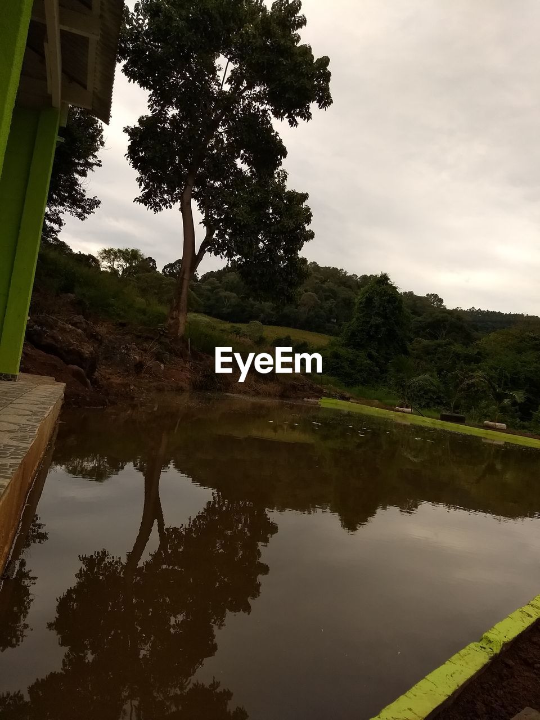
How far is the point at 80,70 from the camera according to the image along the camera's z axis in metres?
5.88

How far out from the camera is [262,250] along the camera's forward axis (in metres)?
15.9

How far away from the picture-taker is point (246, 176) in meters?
16.9

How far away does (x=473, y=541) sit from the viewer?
4164mm

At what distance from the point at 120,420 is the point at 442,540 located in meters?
5.11

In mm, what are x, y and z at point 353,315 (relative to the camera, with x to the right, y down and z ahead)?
(5246, -2808, 30031)

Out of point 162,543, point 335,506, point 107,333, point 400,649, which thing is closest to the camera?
point 400,649

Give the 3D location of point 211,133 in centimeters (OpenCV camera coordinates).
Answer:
(-197, -767, 1620)

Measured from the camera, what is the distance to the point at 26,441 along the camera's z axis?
2963 millimetres

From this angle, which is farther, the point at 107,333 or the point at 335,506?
the point at 107,333

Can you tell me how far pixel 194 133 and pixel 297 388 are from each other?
9697 millimetres

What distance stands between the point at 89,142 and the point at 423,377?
54.8 ft

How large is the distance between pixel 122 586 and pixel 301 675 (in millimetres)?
1022

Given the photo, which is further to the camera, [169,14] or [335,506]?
[169,14]

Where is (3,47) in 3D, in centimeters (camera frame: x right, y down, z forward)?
(-116, -136, 208)

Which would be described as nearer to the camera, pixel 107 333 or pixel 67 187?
pixel 107 333

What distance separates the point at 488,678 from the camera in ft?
6.68

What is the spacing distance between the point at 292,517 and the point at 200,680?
2297mm

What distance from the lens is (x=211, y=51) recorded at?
15500 mm

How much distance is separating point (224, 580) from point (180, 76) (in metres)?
16.6

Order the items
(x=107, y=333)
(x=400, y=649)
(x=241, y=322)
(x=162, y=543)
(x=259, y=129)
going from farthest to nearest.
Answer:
(x=241, y=322) → (x=259, y=129) → (x=107, y=333) → (x=162, y=543) → (x=400, y=649)

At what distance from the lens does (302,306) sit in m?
48.2

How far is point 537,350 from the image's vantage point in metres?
30.3
